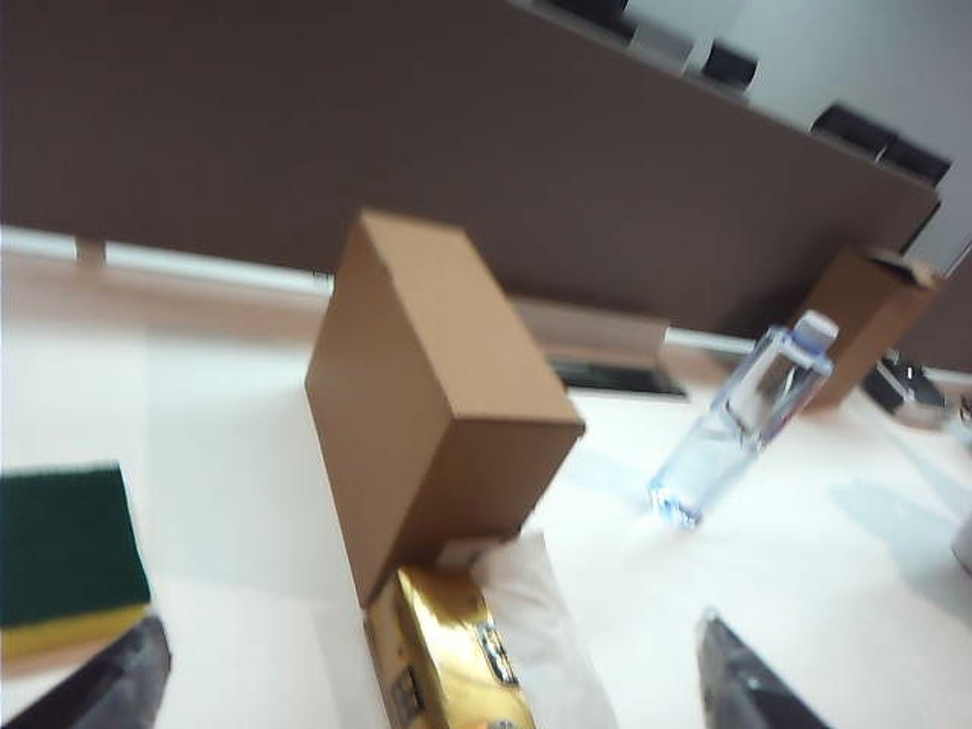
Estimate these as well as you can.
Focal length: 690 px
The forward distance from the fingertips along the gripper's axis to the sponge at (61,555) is 8.0 inches.
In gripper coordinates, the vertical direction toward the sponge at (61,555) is down.
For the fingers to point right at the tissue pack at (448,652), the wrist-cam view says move down.
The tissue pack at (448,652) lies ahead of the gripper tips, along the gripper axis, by 7.5 inches.
